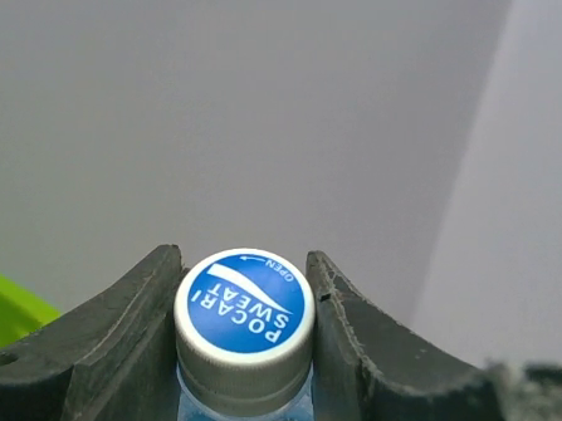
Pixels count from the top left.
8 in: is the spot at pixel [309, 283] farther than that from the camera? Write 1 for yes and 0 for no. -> 0
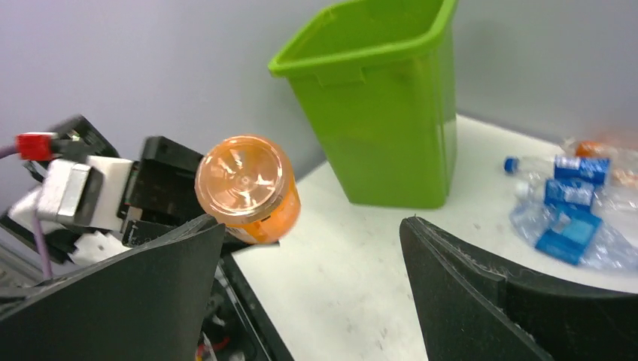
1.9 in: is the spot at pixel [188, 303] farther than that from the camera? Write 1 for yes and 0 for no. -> 1
